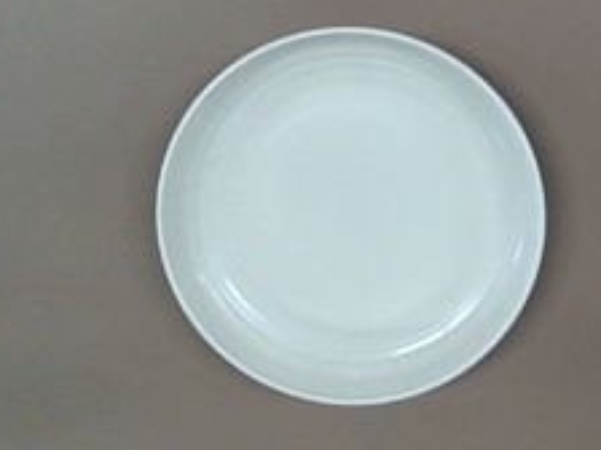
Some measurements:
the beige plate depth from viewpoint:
0.55 m
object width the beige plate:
0.20 m
